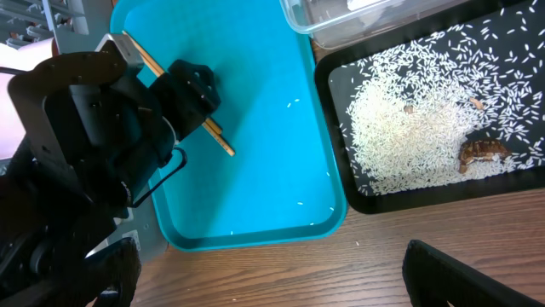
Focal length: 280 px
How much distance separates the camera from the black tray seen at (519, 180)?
That's 279 mm.
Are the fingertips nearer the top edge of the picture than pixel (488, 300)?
Yes.
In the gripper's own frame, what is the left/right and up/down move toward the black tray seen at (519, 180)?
It's 253 mm right and 70 mm down.
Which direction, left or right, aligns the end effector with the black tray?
Right, judging by the image.
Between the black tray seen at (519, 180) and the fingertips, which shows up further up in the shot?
In the shot, the black tray seen at (519, 180) appears further up.
